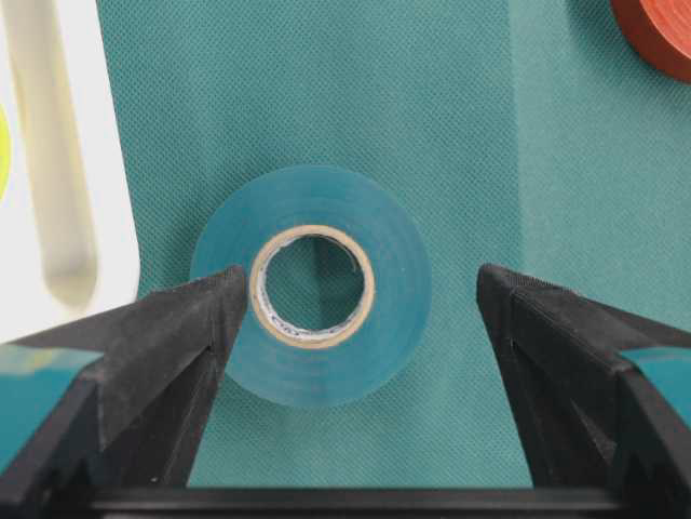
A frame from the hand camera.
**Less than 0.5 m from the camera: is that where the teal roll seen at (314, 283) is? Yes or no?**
Yes.

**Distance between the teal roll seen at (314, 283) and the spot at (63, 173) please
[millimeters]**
Estimated: 87 mm.

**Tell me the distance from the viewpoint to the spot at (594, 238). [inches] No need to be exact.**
The depth is 9 in.

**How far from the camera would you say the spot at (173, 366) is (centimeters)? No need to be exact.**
Its depth is about 13 cm.

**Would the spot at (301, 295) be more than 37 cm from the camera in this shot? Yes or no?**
No.

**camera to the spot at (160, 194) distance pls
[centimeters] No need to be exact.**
The spot at (160, 194) sits about 22 cm away.

